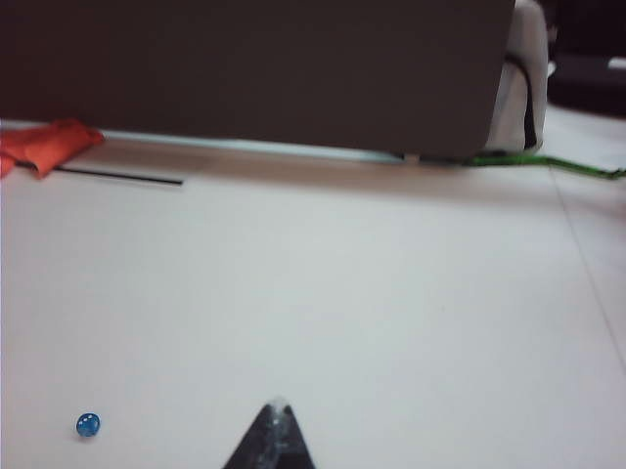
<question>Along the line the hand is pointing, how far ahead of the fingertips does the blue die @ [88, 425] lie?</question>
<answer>13.4 cm</answer>
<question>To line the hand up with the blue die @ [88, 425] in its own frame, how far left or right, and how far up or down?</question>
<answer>left: 15.8 cm, down: 20.2 cm</answer>
